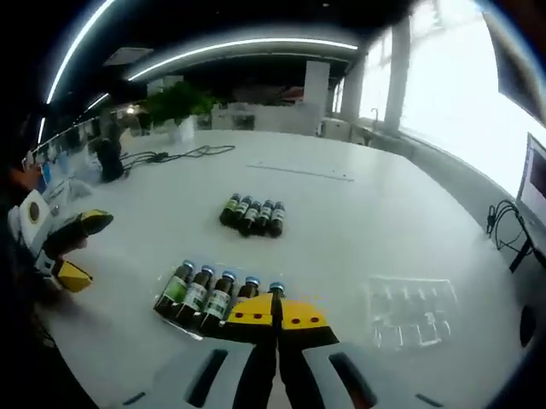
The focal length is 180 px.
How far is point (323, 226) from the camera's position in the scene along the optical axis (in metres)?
0.27

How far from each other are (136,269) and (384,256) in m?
0.33

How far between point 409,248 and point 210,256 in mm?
290

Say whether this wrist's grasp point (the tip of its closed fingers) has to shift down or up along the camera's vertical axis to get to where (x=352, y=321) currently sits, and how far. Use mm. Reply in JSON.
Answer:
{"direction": "down", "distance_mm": 54}

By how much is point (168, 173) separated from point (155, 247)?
29.3 centimetres

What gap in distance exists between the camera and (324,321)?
0.08 m

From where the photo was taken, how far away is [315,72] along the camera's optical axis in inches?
152.33

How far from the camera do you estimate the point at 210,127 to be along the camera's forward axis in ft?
13.51

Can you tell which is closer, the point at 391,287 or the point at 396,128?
the point at 391,287

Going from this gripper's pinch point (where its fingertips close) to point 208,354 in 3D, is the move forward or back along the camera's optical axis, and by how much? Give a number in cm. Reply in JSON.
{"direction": "back", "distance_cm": 8.2}

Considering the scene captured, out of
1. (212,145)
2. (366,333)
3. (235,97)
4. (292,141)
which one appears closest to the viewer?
(366,333)

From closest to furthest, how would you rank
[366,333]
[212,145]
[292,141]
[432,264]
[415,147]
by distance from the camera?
[366,333] → [432,264] → [212,145] → [292,141] → [415,147]

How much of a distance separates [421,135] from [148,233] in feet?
5.93

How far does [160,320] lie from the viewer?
122 mm

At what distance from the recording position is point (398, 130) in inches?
60.18

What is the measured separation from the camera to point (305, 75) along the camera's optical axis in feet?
12.86

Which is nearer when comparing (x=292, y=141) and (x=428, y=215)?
(x=428, y=215)

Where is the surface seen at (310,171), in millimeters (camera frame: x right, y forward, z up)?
(72, 461, 99)

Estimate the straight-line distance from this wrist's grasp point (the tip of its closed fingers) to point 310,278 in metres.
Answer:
0.07

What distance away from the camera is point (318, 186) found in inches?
15.30

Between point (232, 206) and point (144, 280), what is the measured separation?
16.8cm

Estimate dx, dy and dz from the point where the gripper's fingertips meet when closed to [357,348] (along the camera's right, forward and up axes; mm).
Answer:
(19, -75, -2)

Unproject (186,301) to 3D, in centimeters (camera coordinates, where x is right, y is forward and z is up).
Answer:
(-8.6, 13.0, -8.2)

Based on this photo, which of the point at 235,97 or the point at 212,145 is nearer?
the point at 212,145

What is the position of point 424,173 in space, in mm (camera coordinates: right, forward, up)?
(648, 627, 165)

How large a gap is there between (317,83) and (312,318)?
5.35m

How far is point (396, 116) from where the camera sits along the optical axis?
157.5 centimetres
